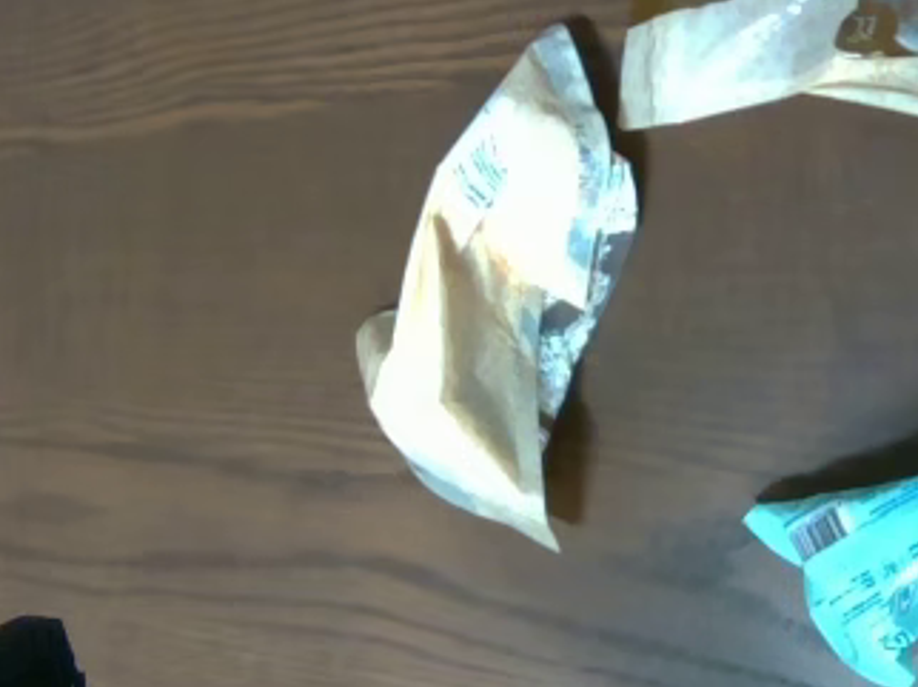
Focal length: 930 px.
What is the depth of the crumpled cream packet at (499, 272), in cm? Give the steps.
Physical size ≈ 8.7 cm
Edge pixels: (410, 250), (604, 298)
Size in pixels = √((604 - 410)² + (298 - 250)²) = 200 px
Depth = focal length · physical size / size in pixels = 930 · 8.7 / 200 = 40.5 cm
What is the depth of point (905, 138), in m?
0.354
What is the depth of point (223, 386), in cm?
50.9
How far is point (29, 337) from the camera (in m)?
0.588
